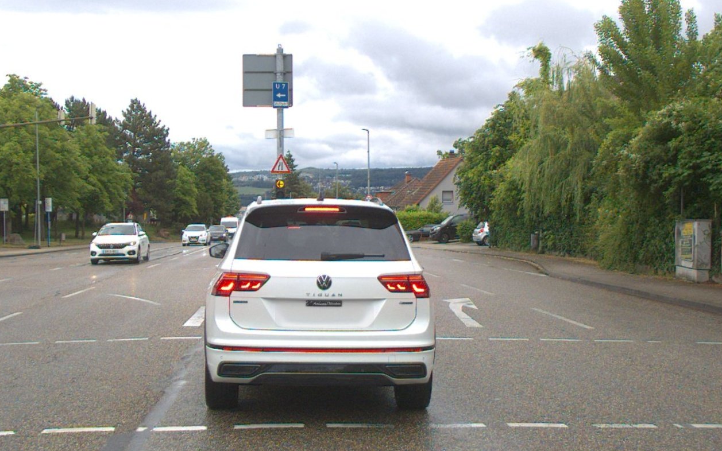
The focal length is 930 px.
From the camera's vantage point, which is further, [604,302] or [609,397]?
[604,302]

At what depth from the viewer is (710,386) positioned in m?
8.94

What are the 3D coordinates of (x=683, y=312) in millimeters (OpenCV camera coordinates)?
(5661, 1459, 16593)

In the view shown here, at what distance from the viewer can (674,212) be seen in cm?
2267

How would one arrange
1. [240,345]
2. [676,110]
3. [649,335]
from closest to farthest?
[240,345] < [649,335] < [676,110]

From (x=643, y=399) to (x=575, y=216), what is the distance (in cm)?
3075

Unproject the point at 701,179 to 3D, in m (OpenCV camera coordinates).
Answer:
(8.23, -1.06, 22.86)

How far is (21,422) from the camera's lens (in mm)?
7037

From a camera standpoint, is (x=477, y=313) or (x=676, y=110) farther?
(x=676, y=110)

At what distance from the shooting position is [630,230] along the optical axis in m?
26.2

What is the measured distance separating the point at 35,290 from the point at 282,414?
1620 cm

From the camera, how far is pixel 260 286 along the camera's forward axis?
670 cm

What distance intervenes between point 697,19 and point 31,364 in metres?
20.9

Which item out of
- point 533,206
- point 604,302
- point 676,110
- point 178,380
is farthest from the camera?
point 533,206

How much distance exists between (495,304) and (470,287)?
14.5 feet

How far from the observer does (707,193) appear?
2336 cm

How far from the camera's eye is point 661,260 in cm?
2505

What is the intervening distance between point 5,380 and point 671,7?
21300mm

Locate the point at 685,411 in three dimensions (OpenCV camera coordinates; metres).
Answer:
(2.64, 1.44, 7.70)

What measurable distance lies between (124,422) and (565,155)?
28448 millimetres

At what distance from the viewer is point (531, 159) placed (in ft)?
120

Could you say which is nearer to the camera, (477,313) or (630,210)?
(477,313)

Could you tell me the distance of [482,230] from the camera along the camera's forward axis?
5744 cm
